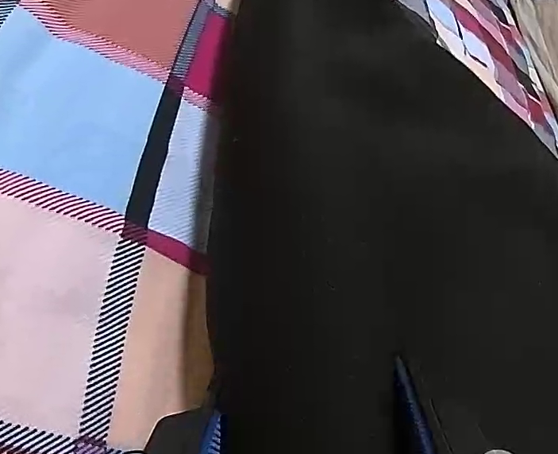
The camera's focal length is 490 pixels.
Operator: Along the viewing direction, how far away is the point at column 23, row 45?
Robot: 0.131 metres
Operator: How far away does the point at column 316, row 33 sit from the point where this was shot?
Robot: 0.146 metres
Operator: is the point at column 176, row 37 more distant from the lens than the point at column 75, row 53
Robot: yes
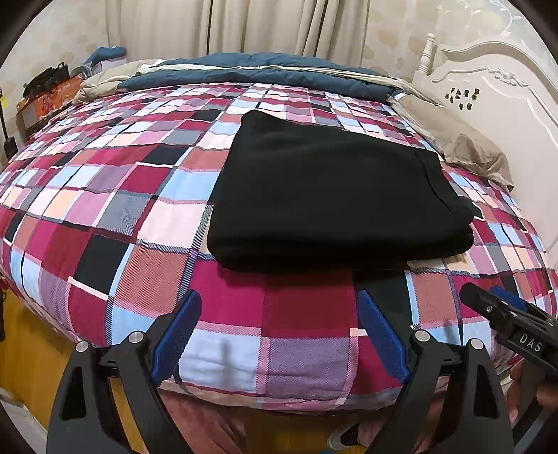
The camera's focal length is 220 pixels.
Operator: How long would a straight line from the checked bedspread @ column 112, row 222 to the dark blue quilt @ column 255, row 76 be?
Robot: 0.792 metres
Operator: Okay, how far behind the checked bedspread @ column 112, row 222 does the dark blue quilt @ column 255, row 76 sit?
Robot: 0.520 metres
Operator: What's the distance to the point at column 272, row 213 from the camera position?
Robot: 0.159 metres
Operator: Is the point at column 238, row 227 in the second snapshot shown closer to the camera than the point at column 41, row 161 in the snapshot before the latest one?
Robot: no
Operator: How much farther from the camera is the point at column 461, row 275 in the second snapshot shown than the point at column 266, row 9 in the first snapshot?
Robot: 0.042 metres
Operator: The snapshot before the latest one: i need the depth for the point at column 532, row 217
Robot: 0.194 metres
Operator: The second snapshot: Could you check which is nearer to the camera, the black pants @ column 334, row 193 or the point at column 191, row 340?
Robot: the point at column 191, row 340
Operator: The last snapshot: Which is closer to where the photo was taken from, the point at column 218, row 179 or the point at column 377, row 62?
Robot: the point at column 218, row 179
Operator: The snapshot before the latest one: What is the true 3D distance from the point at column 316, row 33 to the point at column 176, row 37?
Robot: 0.063 metres
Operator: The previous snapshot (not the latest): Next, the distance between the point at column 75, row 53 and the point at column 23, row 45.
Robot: 0.019 metres
